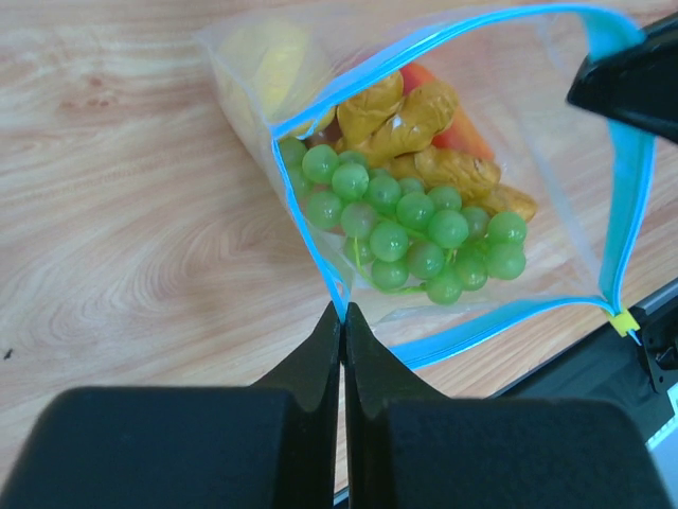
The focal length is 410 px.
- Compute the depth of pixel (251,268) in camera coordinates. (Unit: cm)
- Its depth is about 24.8 cm.
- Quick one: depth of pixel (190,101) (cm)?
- About 23.4 cm.
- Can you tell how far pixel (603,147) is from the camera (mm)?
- Maybe 370 mm.
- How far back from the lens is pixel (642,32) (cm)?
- Somewhere near 10.8 cm.
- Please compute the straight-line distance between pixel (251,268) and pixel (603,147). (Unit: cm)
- Best guess: 33.1 cm.
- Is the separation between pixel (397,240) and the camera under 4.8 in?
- nope
